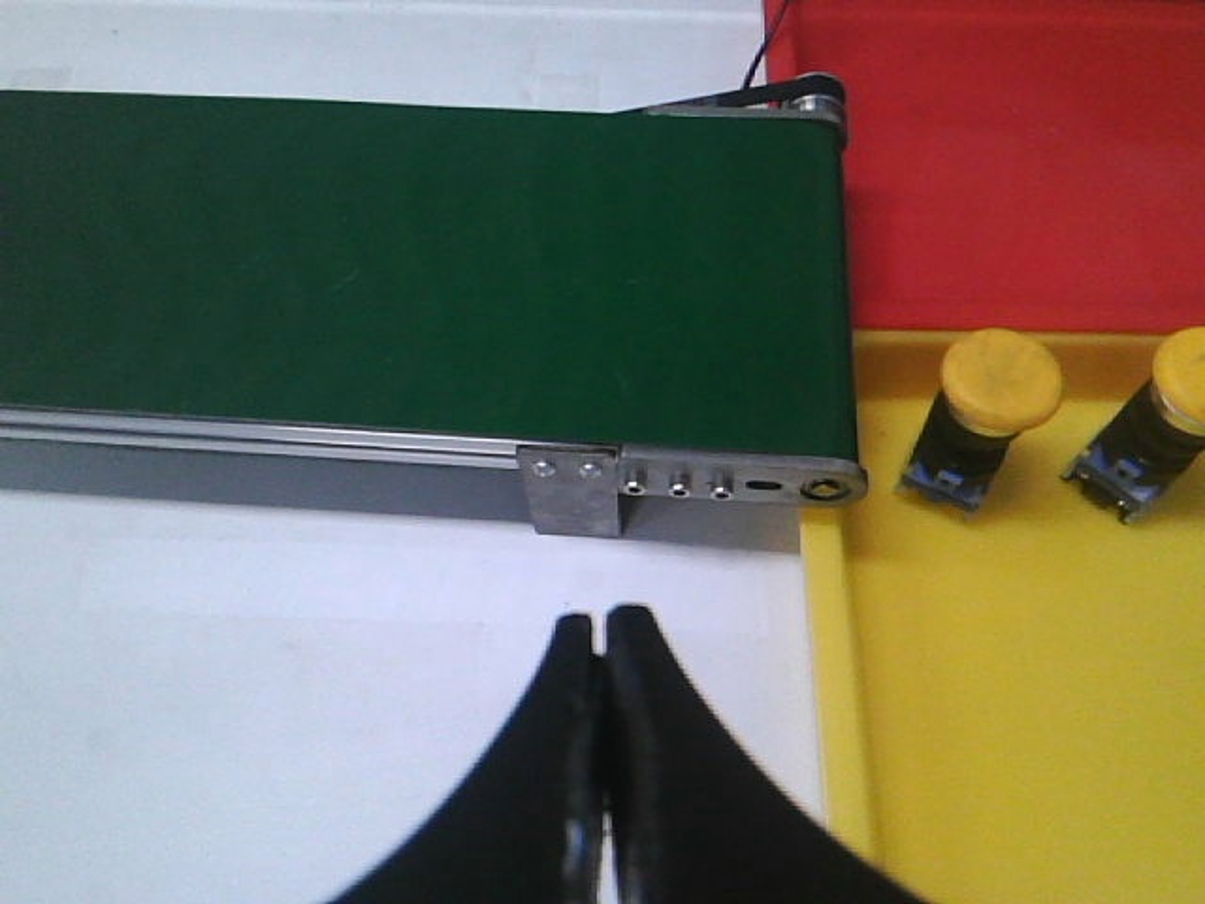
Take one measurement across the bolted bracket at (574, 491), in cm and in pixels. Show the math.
Physical size: about 3.3 cm
Edges: (526, 491), (616, 491)
Size in pixels = 616 - 526 = 90 px
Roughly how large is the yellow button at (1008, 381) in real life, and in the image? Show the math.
Physical size: about 3.7 cm
Edges: (942, 381), (1060, 381)
Size in pixels = 1060 - 942 = 118 px
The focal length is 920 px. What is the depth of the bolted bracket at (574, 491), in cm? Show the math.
Distance = focal length * physical size / size in pixels = 920 * 3.3 / 90 = 33.7 cm
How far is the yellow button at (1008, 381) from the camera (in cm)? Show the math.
Distance = focal length * physical size / size in pixels = 920 * 3.7 / 118 = 28.8 cm
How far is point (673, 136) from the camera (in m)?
0.368
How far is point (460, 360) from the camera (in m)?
0.322
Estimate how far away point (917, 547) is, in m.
0.356
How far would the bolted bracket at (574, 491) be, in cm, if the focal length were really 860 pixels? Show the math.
Distance = focal length * physical size / size in pixels = 860 * 3.3 / 90 = 31.5 cm
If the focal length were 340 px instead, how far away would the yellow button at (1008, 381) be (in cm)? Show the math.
Distance = focal length * physical size / size in pixels = 340 * 3.7 / 118 = 10.7 cm
